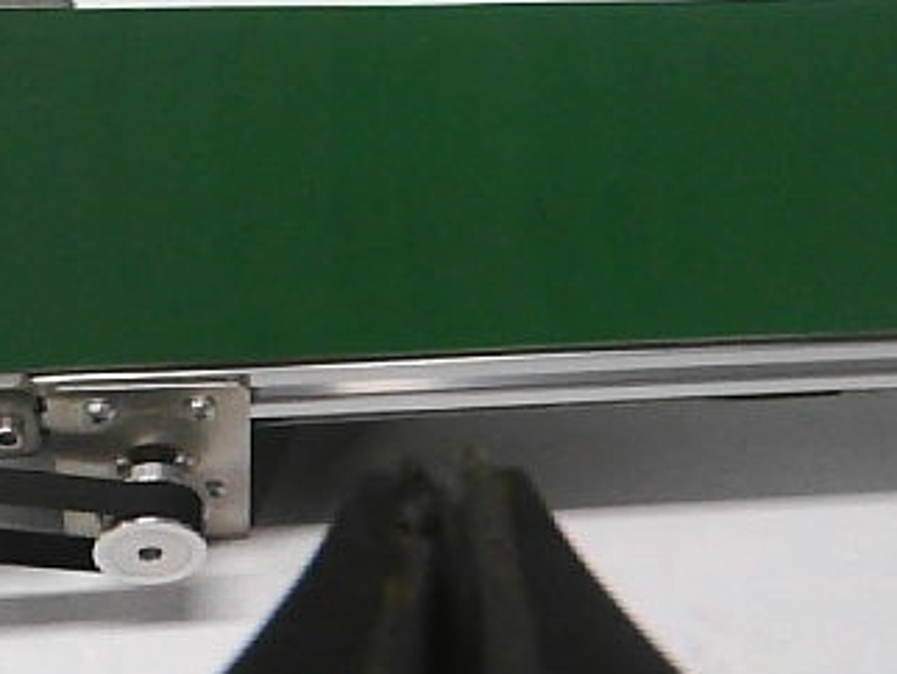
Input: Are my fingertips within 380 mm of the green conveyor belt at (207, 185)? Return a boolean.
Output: true
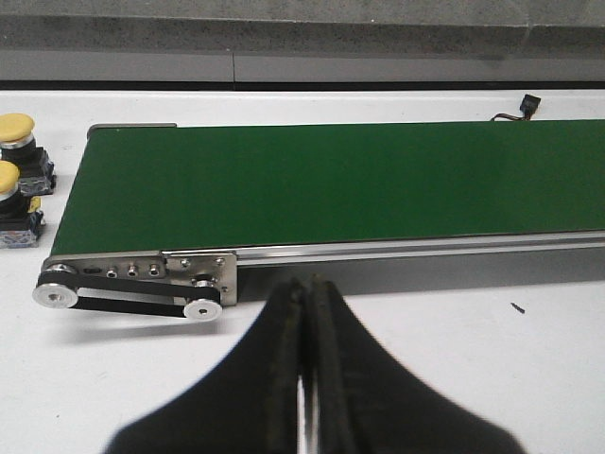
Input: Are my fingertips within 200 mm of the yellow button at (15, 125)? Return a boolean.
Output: false
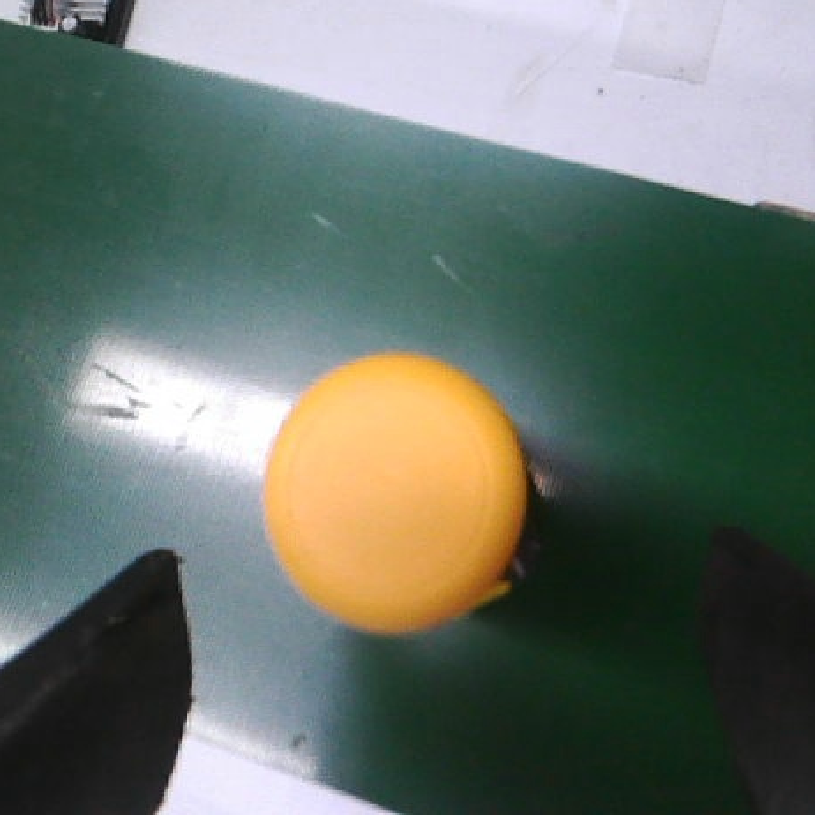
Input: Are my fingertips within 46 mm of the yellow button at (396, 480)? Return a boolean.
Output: true
